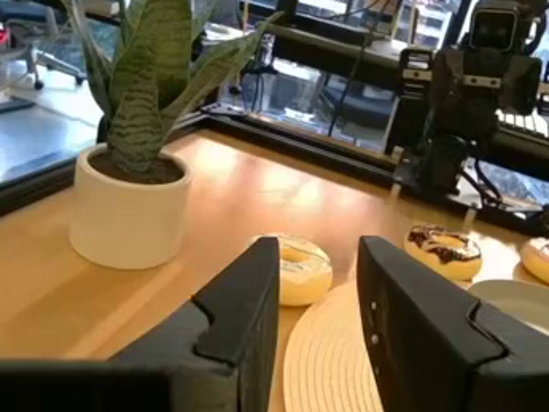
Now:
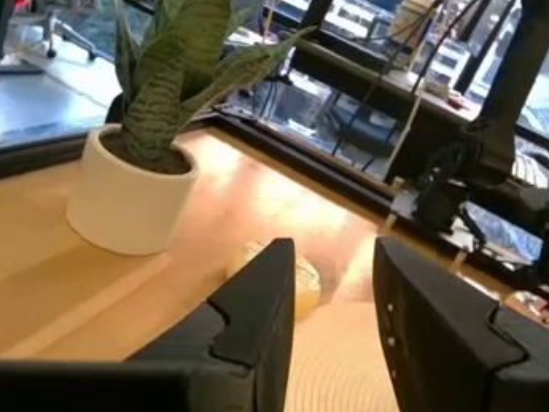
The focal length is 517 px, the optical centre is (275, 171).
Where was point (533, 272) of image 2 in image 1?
[545, 218]
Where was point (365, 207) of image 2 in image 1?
[368, 182]
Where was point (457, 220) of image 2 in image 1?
[461, 179]
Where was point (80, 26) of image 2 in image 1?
[62, 52]
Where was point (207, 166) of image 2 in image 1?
[205, 168]
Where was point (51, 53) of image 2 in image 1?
[38, 84]
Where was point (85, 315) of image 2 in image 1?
[102, 336]
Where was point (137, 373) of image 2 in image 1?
on the gripper
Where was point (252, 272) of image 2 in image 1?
on the gripper
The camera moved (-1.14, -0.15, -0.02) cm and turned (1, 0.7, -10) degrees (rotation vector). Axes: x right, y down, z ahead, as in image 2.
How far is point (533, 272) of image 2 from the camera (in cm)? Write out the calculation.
Same point in image 1: (545, 218)
Lens distortion: small
Corrected for the turn = (545, 218) rotated by (-1, -0.7, 10) degrees = (525, 272)
Parallax in x = 525 - 533 = -8 px, too small to triangulate
Depth by eye: about 63.6 cm
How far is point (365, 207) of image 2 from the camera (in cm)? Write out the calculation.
Same point in image 1: (368, 182)
Lens distortion: small
Corrected for the turn = (368, 182) rotated by (-1, -0.7, 10) degrees = (357, 206)
Parallax in x = 357 - 365 = -8 px, too small to triangulate
Depth by eye: about 77.1 cm
